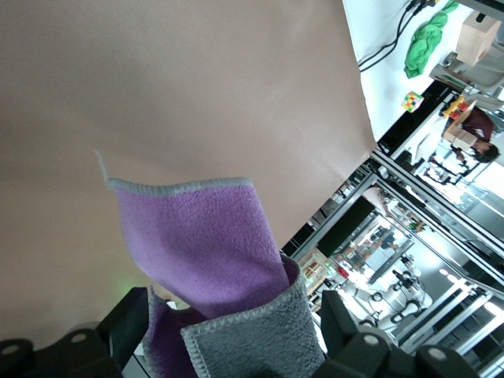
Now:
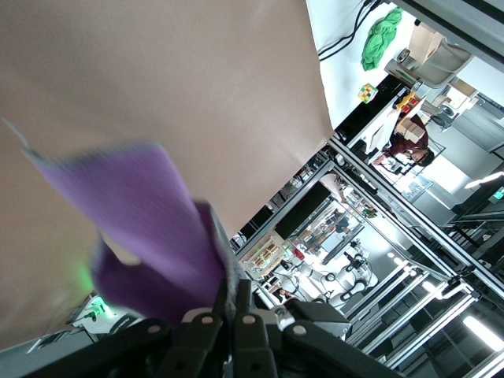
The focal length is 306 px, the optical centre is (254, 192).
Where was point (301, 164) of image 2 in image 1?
[343, 179]
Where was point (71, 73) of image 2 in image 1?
[115, 102]
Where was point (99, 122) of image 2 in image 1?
[142, 147]
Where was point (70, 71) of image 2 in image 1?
[114, 99]
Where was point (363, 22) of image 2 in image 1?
[406, 28]
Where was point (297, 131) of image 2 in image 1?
[338, 145]
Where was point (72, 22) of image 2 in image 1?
[116, 53]
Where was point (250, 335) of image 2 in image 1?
on the gripper
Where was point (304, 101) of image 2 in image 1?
[345, 115]
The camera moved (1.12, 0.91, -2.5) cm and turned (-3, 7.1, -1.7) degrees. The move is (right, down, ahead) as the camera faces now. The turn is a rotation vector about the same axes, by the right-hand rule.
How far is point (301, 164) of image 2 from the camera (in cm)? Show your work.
Same point in image 1: (343, 179)
Lens distortion: small
Corrected for the turn = (343, 179) rotated by (3, -7.1, 1.7) degrees = (304, 165)
Parallax in x = 304 − 301 = 3 px, too small to triangulate
Depth ≈ 157.2 cm
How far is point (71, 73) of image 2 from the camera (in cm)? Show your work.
Same point in image 1: (115, 102)
Lens distortion: small
Corrected for the turn = (115, 102) rotated by (3, -7.1, 1.7) degrees = (66, 72)
Parallax in x = 66 − 71 = -5 px, too small to triangulate
Depth ≈ 42.3 cm
